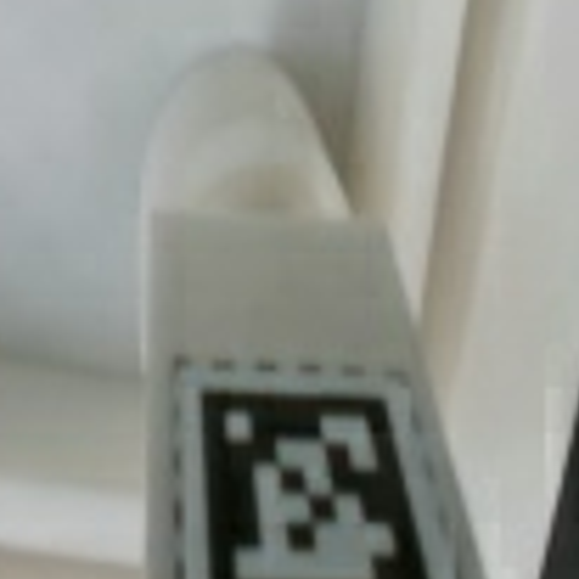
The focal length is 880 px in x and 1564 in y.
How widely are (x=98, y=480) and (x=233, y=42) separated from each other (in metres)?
0.046

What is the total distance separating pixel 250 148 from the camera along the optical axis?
12.7cm

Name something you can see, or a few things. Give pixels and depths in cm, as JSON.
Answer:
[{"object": "leg", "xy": [300, 559], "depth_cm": 7.8}]

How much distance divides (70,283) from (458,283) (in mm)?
63

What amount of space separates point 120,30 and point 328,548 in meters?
0.079

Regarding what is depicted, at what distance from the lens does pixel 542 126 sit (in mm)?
132

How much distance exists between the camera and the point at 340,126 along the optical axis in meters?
0.153

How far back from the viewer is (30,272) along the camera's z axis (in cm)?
14.5

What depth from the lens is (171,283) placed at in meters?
0.098

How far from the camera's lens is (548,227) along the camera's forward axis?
13.5cm

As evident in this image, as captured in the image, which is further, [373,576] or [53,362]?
[53,362]

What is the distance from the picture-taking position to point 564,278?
13.7 cm

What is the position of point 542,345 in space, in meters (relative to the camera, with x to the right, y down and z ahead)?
(0.038, 0.005, 0.138)

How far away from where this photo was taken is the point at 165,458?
8.3 centimetres

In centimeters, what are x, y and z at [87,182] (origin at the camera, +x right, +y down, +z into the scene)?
(-3.4, -1.0, 14.5)

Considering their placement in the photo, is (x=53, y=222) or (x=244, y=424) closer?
(x=244, y=424)
